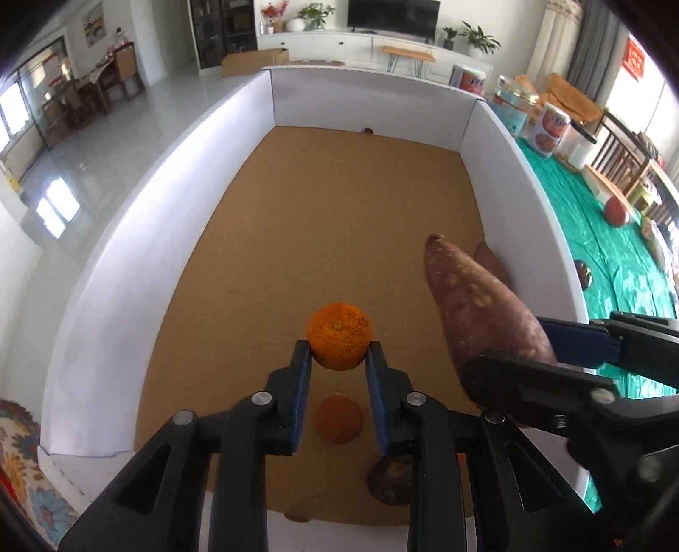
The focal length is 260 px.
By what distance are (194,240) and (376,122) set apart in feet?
0.92

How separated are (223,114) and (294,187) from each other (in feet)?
0.39

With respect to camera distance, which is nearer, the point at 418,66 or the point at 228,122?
the point at 228,122

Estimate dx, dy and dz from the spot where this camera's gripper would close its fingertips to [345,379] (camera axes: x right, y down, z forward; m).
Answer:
(0.007, 0.034, 0.046)

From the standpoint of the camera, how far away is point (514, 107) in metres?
0.32

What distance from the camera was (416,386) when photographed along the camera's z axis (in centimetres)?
17.4

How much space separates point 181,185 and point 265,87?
204mm

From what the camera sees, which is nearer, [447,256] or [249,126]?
[447,256]

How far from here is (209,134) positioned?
0.21 meters

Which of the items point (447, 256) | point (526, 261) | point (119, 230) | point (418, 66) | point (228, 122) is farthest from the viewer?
point (418, 66)

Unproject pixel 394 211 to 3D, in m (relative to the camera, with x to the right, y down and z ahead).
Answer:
(0.059, -0.071, 0.255)

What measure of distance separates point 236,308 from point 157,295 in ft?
0.26

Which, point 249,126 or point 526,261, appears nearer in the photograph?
point 526,261

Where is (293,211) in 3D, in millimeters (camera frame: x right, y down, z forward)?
(-42, -70, 251)

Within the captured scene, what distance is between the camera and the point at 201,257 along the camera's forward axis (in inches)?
8.81

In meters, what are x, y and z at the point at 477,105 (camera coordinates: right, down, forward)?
(0.179, -0.223, 0.240)

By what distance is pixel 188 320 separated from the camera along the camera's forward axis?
0.19 m

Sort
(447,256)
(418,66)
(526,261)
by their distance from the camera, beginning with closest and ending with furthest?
(447,256), (526,261), (418,66)

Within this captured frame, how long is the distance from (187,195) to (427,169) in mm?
276

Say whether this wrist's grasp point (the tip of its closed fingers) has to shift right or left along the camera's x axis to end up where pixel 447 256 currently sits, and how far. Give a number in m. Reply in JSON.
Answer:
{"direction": "right", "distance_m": 0.049}

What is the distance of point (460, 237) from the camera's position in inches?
9.56

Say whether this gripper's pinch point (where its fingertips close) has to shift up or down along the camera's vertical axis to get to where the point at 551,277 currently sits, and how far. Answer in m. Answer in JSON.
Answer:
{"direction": "up", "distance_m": 0.038}

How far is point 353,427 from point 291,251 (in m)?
0.15

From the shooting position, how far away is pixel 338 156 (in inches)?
11.75

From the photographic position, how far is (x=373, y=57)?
5.827 ft

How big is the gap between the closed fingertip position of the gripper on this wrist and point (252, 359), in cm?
8.3

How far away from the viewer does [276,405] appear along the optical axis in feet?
0.25
